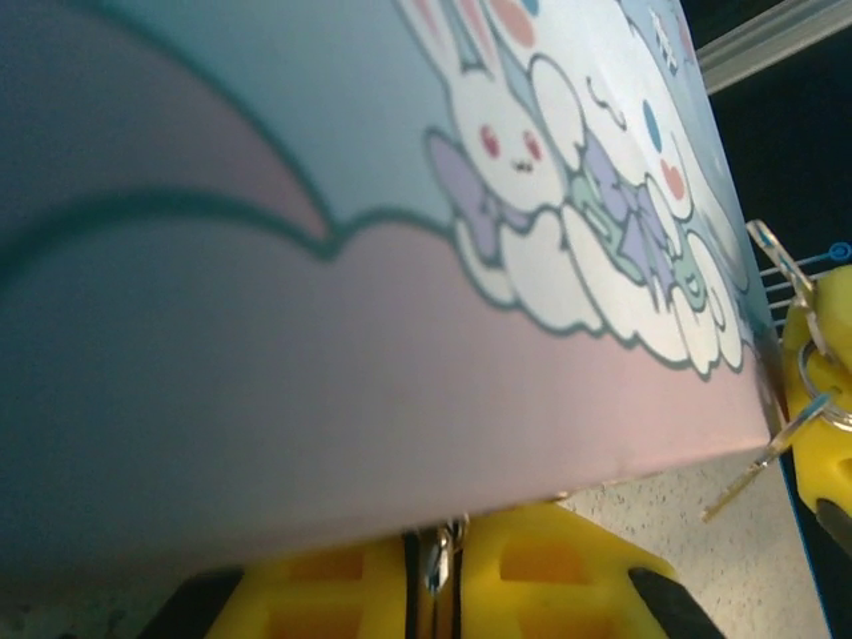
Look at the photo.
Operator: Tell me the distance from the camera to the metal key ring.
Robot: 83 millimeters or so.
